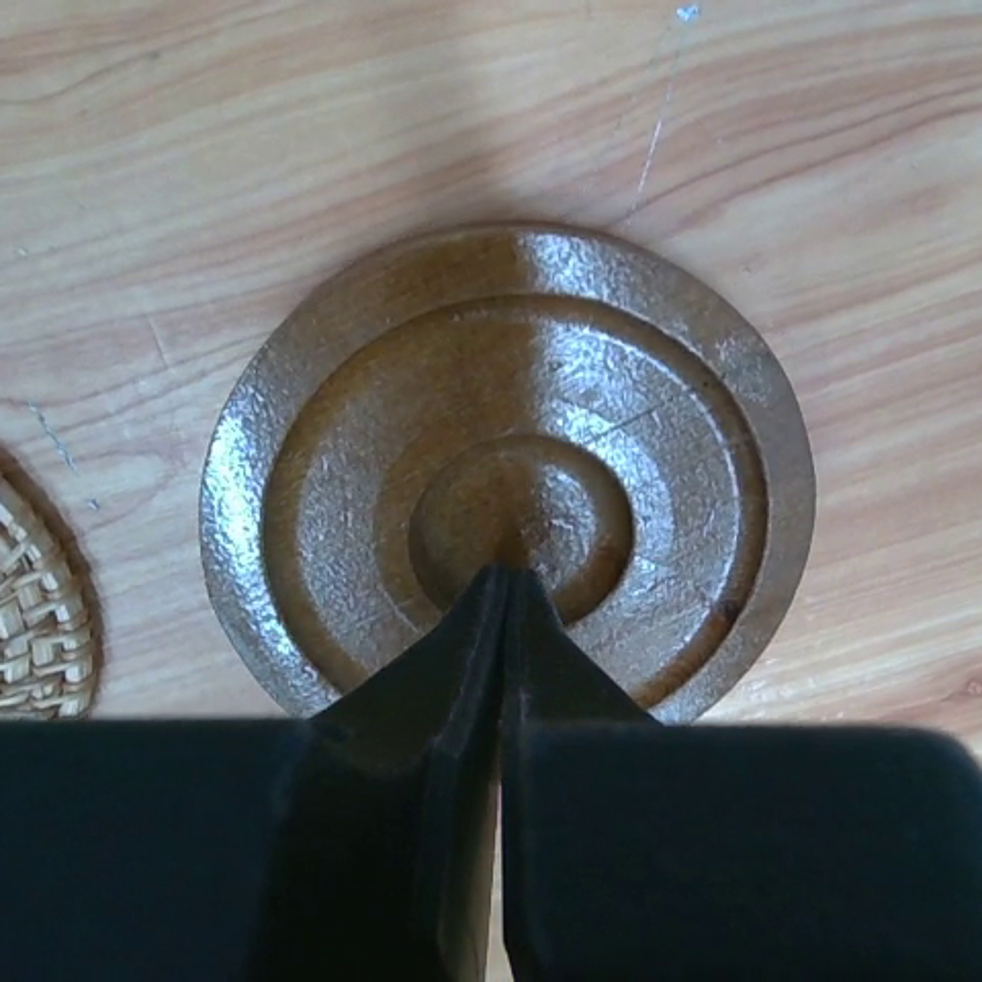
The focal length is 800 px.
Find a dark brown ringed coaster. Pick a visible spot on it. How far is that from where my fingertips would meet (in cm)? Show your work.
Where the fingertips would meet: at (508, 590), depth ≈ 14.9 cm
Dark brown ringed coaster: at (532, 397), depth ≈ 13.4 cm
Forward = object depth − fingertip depth = 13.4 − 14.9 = -1.5 cm
Right of the fingertips ≈ 0.5 cm
Down from the fingertips ≈ -3.4 cm
Distance = √(forward² + right² + down²) = √((-1.5)² + 0.5² + (-3.4)²) = 3.7 cm
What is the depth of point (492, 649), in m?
0.103
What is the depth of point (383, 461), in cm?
13.5
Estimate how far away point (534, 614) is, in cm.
11.7
